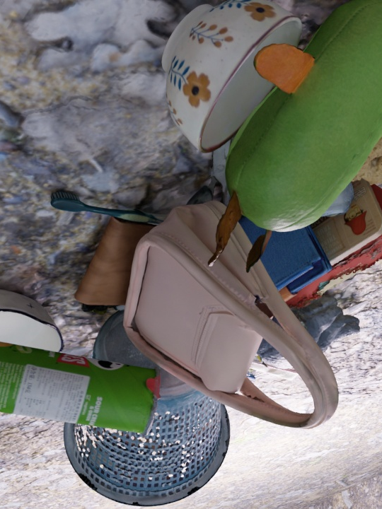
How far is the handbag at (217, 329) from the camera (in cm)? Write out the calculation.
Edges: (172, 209), (313, 427)
Physical span ≈ 25.1 cm
Apparent span = √((313 - 172)² + (427 - 209)²) = 260 px
Focal length ≈ 650 px
Distance from the camera = focal length × physical span / apparent span = 650 × 25.1 / 260 = 62.8 cm
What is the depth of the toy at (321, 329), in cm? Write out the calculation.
Edges: (259, 357), (351, 315)
Physical span ≈ 14.2 cm
Apparent span = √((351 - 259)² + (357 - 315)²) = 101 px
Distance from the camera = focal length × physical span / apparent span = 650 × 14.2 / 101 = 91.4 cm
